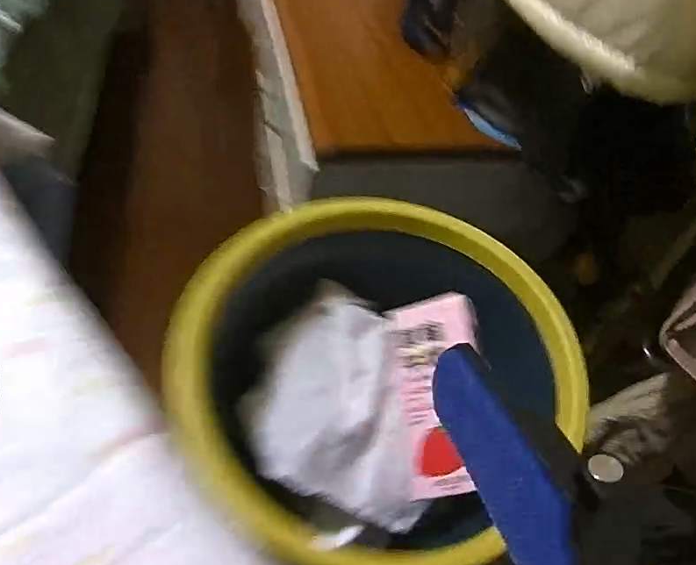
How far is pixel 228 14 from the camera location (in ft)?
6.65

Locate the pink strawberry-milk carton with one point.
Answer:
(420, 400)

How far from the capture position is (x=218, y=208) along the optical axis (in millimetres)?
1370

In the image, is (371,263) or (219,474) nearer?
(219,474)

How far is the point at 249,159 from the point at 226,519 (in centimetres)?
140.3

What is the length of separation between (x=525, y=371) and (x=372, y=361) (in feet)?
0.35

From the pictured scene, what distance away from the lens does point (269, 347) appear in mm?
355

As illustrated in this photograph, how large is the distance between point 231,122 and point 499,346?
55.64 inches

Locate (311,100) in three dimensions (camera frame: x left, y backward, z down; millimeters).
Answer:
(41, -648, -226)

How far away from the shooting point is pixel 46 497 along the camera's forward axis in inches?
6.59

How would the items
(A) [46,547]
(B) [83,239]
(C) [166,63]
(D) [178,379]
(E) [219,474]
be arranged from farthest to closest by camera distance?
(C) [166,63] → (B) [83,239] → (D) [178,379] → (E) [219,474] → (A) [46,547]

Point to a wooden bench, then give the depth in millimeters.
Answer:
[343, 41], 753 millimeters

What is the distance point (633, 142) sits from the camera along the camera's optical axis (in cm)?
40.5

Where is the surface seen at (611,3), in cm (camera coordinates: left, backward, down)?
(-19.2, -30.2, -17.4)

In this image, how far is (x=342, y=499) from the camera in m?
0.32

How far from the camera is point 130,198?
133.3 centimetres

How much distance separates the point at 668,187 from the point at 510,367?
0.24 meters

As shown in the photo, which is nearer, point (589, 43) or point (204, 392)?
point (204, 392)

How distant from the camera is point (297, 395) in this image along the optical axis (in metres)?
0.34
